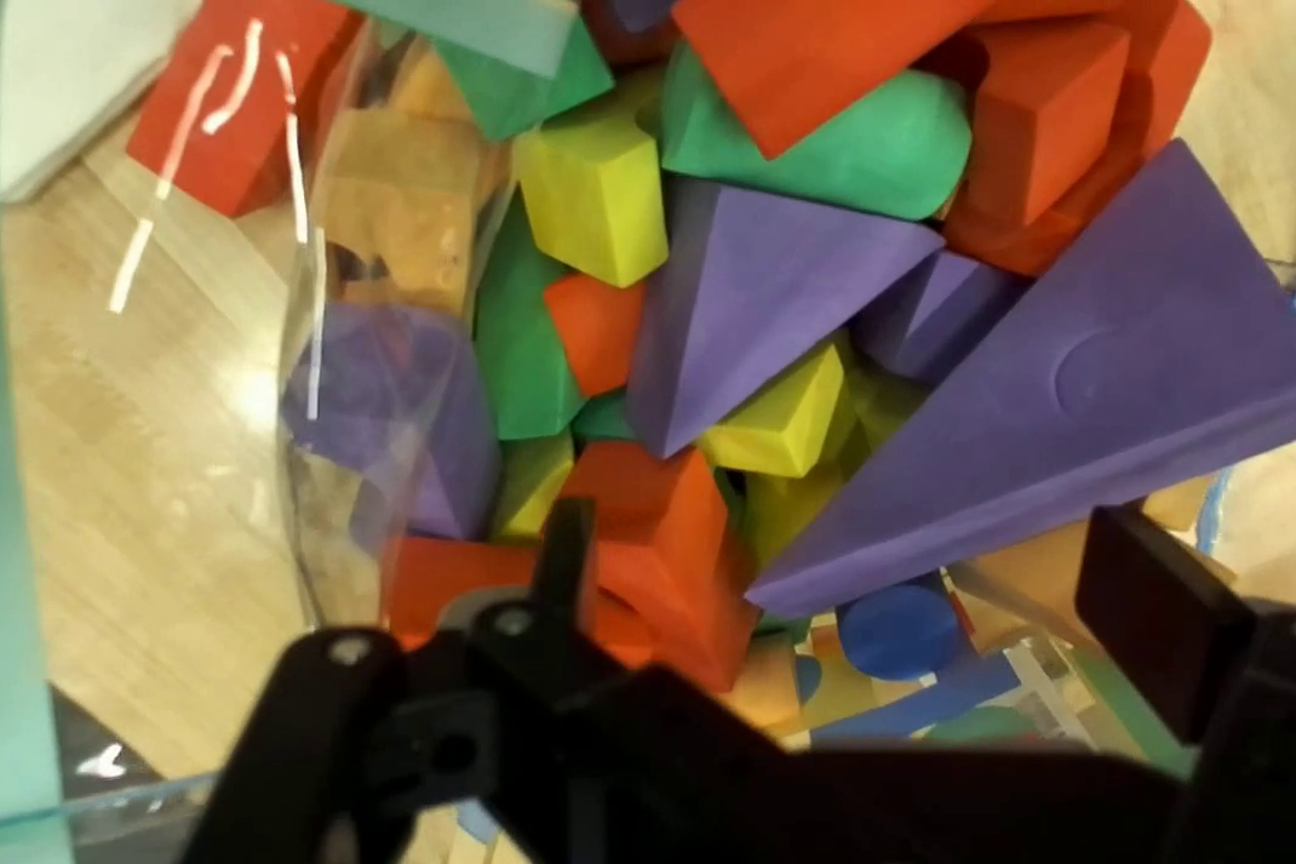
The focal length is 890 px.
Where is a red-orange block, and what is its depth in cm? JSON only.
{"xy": [671, 565], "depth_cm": 23.9}
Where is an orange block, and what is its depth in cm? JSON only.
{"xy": [596, 310], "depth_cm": 25.6}
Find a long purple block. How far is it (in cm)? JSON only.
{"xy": [1150, 371], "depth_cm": 21.2}
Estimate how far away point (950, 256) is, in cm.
24.8
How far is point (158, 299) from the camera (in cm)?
32.3
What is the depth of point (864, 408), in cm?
27.3
